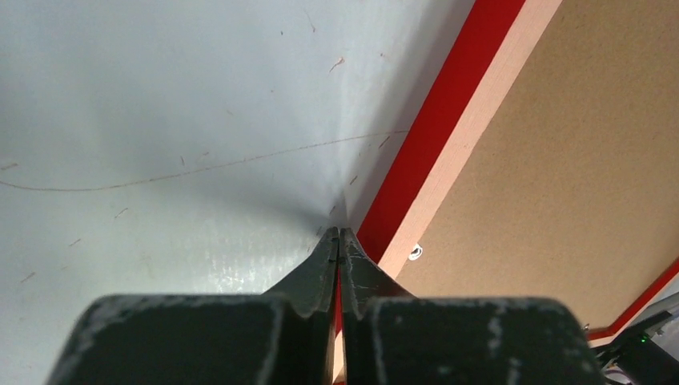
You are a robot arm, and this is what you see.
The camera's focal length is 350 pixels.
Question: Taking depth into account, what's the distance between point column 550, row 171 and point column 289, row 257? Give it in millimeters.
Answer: 150mm.

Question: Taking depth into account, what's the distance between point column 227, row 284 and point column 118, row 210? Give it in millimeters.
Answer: 53mm.

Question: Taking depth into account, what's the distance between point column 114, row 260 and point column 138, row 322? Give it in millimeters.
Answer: 104mm.

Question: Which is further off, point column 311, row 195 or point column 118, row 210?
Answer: Point column 311, row 195.

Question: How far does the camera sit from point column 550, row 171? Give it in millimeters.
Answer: 191mm.

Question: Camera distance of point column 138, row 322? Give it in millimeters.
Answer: 32mm.

